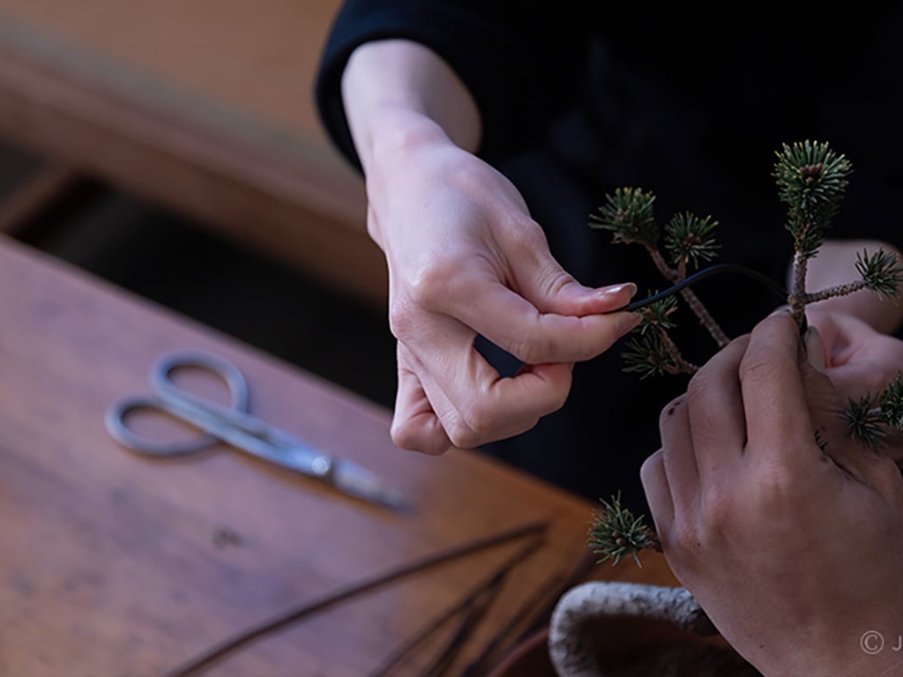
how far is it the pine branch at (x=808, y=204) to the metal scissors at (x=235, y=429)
44.0 cm
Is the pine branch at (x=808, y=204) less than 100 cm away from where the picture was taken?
Yes
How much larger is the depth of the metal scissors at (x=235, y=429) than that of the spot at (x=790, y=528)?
34.2 cm
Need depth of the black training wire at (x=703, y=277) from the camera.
60.0 cm
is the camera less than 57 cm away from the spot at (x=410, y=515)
No
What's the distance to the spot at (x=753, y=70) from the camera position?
104.2 cm
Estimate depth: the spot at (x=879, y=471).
60.6 cm
